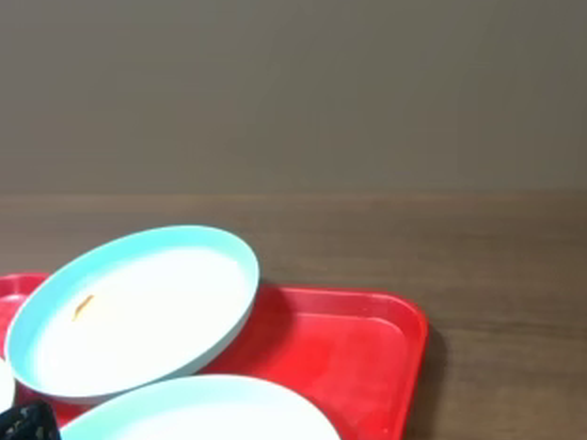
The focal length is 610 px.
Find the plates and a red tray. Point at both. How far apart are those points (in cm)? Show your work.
Plates: pixel (132, 313), depth: about 46.1 cm
Red tray: pixel (380, 346), depth: about 40.0 cm
Difference in the image plane: about 18.5 cm
Depth difference = 46.1 - 40.0 = 6.1 cm
Straight-line distance = sqrt(difference in the image plane^2 + depth difference^2) = sqrt(18.5^2 + 6.1^2) = 19.5 cm
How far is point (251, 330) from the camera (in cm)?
43.5
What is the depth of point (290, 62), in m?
0.60
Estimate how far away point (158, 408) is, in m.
0.35
